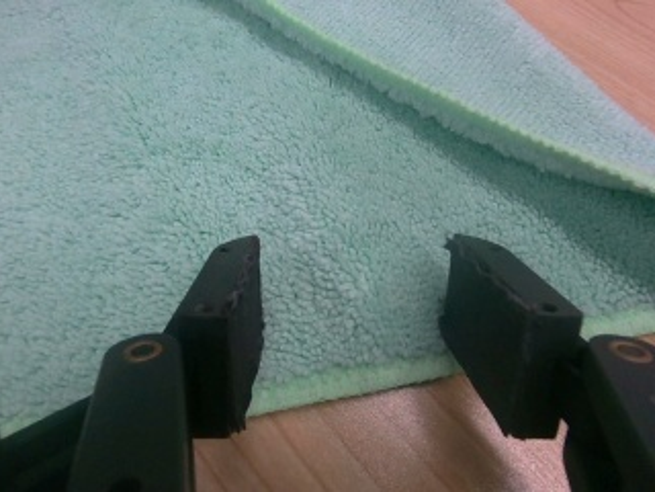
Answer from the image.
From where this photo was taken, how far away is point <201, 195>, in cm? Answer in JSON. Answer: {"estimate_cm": 10.5}
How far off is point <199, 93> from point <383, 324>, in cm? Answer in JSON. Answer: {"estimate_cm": 8.6}
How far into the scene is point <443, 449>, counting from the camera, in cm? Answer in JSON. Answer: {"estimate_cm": 9.8}
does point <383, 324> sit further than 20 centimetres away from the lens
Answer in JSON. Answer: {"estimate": false}
